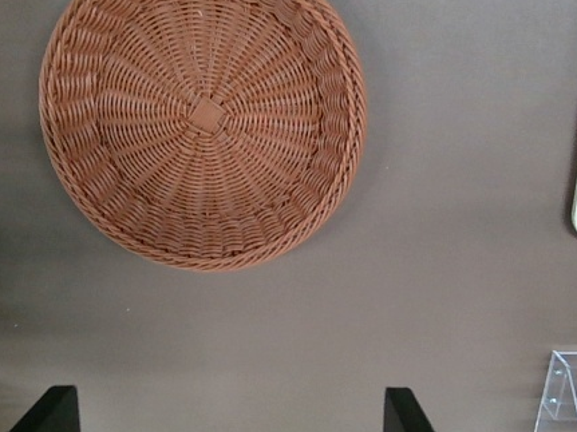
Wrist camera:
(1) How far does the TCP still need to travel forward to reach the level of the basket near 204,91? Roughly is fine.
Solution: 36 cm.
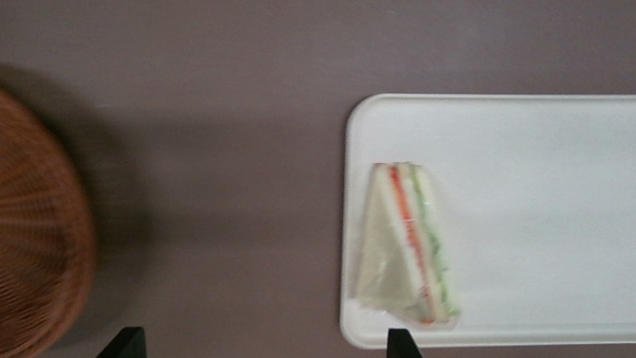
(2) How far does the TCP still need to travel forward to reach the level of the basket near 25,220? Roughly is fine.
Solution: 23 cm.
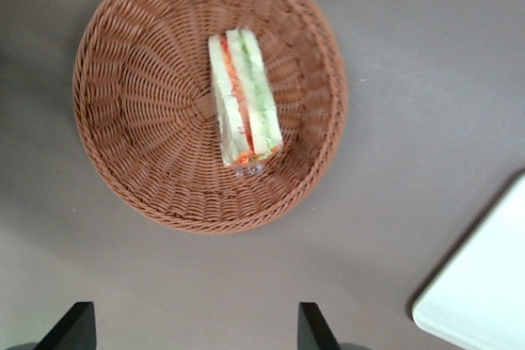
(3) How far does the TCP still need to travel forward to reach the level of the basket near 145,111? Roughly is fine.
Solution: 29 cm.
